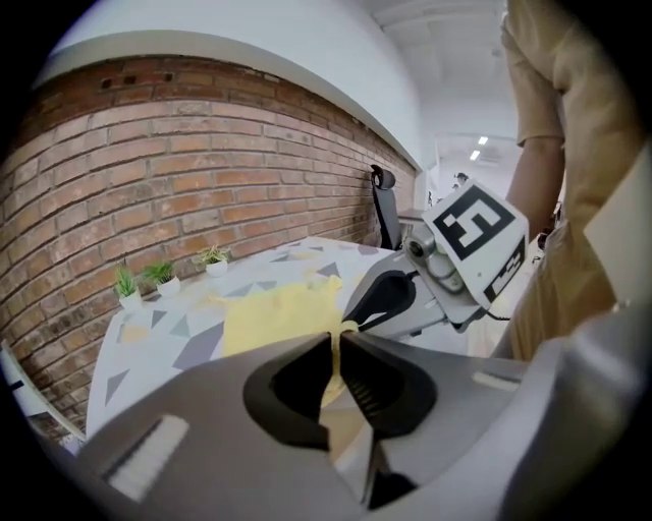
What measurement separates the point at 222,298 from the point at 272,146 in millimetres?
534

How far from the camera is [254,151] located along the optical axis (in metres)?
0.428

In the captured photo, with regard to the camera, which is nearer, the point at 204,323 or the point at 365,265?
the point at 204,323

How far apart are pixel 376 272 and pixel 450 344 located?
0.155m

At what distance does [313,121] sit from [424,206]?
249.4 cm

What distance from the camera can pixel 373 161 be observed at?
1.044 meters

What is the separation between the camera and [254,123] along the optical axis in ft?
1.285

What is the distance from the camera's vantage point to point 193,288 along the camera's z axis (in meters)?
0.321

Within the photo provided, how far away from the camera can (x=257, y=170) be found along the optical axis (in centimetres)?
45.7

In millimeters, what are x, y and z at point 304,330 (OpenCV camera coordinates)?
(-36, 108, 216)

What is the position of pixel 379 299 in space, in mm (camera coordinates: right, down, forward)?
(64, 52, 183)

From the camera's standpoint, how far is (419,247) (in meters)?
0.132

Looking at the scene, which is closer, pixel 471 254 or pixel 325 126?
pixel 471 254

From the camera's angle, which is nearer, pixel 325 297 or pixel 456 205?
pixel 456 205

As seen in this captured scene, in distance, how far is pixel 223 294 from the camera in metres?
0.303

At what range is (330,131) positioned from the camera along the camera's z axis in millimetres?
656

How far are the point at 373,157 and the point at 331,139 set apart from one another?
20.26 inches

